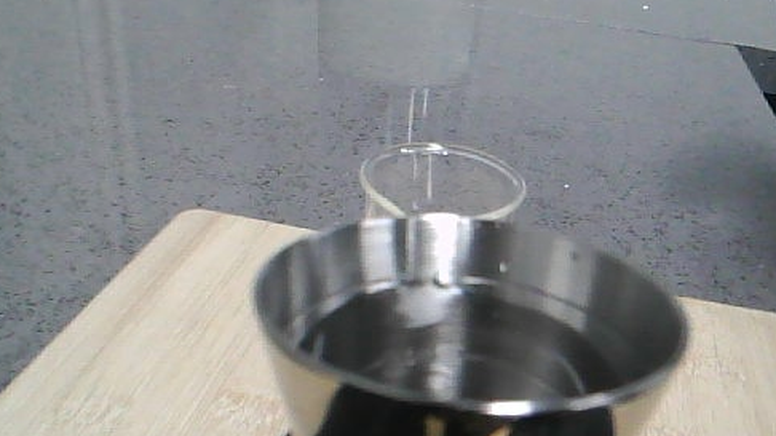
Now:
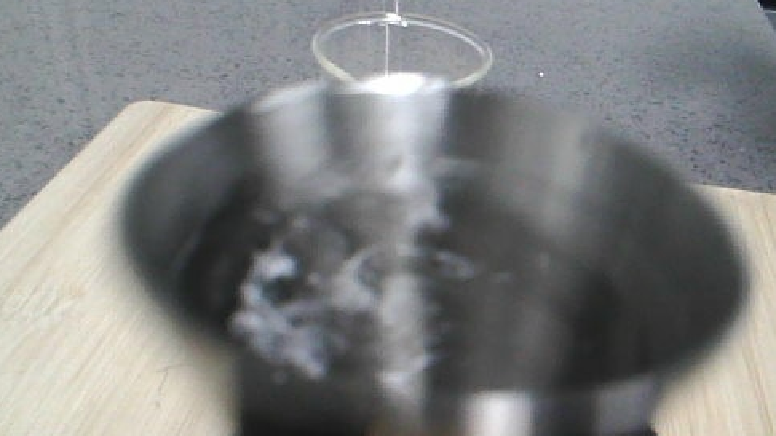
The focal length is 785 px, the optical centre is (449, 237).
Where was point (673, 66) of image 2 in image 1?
[693, 180]
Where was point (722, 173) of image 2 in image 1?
[742, 289]
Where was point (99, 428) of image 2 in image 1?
out of view
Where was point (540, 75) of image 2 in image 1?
[565, 187]
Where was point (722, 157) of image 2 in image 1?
[742, 273]
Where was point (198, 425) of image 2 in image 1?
out of view
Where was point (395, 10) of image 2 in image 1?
[427, 120]
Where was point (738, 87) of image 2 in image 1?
[756, 202]
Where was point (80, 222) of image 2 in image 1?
[132, 329]
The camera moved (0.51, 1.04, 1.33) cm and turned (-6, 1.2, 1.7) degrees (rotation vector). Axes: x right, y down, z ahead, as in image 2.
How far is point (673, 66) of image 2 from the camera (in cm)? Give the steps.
In image 1: (693, 180)
Lens distortion: small
Without the rotation = (693, 180) rotated by (6, -1.2, -1.7) degrees = (675, 90)
Disparity in y = 90 − 66 = 24 px
Pixels from centre = 90 − 237 = -147 px
Depth = (focal length × move down − pixels from centre × move ahead) ÷ disparity = (785 × 1.04 − (-147) × 1.33) ÷ 24 = (816.4 − (-195.51)) ÷ 24 = 1011.91 ÷ 24 = 42.2 cm
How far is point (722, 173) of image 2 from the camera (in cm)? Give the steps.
In image 1: (742, 289)
Lens distortion: small
Without the rotation = (742, 289) rotated by (6, -1.2, -1.7) degrees = (723, 198)
Disparity in y = 198 − 173 = 25 px
Pixels from centre = 198 − 237 = -39 px
Depth = (focal length × move down − pixels from centre × move ahead) ÷ disparity = (785 × 1.04 − (-39) × 1.33) ÷ 25 = (816.4 − (-51.87)) ÷ 25 = 868.27 ÷ 25 = 34.7 cm
